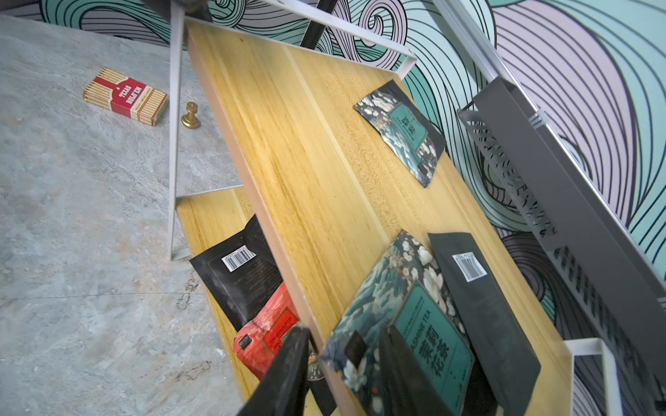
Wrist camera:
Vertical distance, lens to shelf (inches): 3
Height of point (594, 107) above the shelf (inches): 4
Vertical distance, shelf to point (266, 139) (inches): 0
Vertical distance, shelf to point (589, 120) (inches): 4
